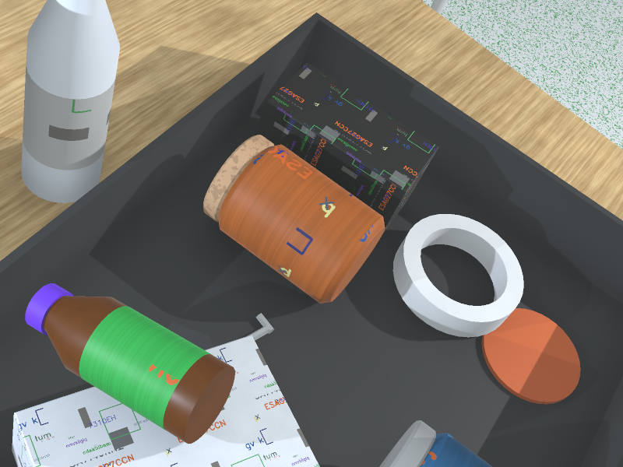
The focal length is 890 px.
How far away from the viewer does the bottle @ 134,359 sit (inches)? Approximately 20.1 in.
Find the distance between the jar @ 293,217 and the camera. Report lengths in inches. Approximately 25.2 in.
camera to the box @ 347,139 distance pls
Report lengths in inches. Around 27.5 in.
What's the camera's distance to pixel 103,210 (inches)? 24.7 in from the camera.
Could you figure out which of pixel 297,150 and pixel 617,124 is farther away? Pixel 617,124 is the more distant one.
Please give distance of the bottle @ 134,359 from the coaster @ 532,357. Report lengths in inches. About 13.7 in.
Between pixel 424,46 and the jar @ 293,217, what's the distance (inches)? That's roughly 14.3 in.
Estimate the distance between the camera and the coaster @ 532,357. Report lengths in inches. Roughly 28.1 in.
